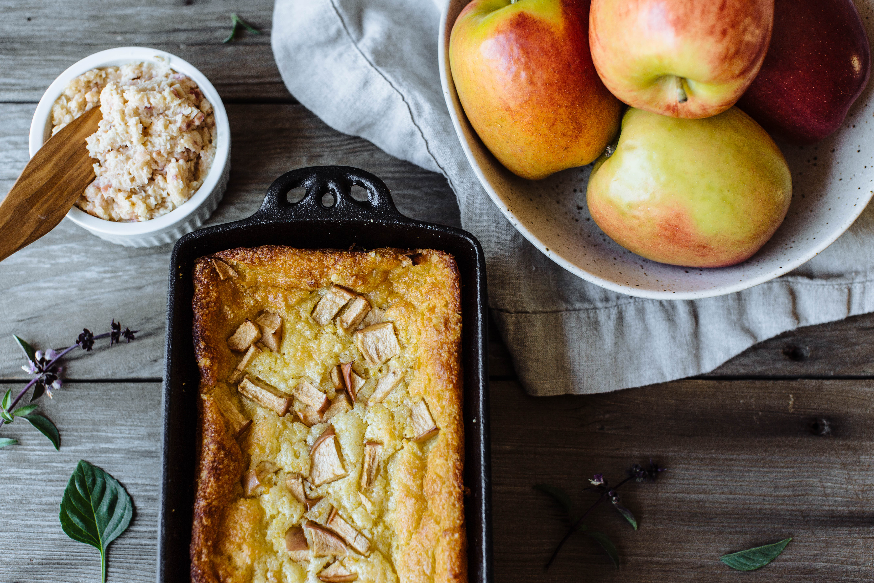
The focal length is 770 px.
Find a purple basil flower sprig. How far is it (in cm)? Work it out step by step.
Location: (604, 496)
Edge pixels: (544, 567), (660, 466)
Apparent span = √((660 − 544)² + (567 − 466)²) = 154 px
Real span ≈ 7.1 cm
Distance from the camera = focal length × real span ÷ apparent span = 770 × 7.1 ÷ 154 = 35.5 cm
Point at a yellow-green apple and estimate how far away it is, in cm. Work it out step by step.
Location: (690, 188)
Edge pixels: (587, 190), (790, 188)
Apparent span = √((790 − 587)² + (190 − 188)²) = 203 px
Real span ≈ 8.0 cm
Distance from the camera = focal length × real span ÷ apparent span = 770 × 8.0 ÷ 203 = 30.3 cm
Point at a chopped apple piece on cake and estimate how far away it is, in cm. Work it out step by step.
Location: (325, 459)
Edge pixels: (324, 483), (329, 426)
Apparent span = √((329 − 324)² + (483 − 426)²) = 57 px
Real span ≈ 2.4 cm
Distance from the camera = focal length × real span ÷ apparent span = 770 × 2.4 ÷ 57 = 32.4 cm
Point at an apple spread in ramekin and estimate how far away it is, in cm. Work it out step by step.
Location: (141, 138)
Edge pixels: (123, 65), (158, 215)
Apparent span = √((158 − 123)² + (215 − 65)²) = 154 px
Real span ≈ 6.7 cm
Distance from the camera = focal length × real span ÷ apparent span = 770 × 6.7 ÷ 154 = 33.5 cm
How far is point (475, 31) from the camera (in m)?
0.302
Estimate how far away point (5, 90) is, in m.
0.380
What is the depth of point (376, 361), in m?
0.328
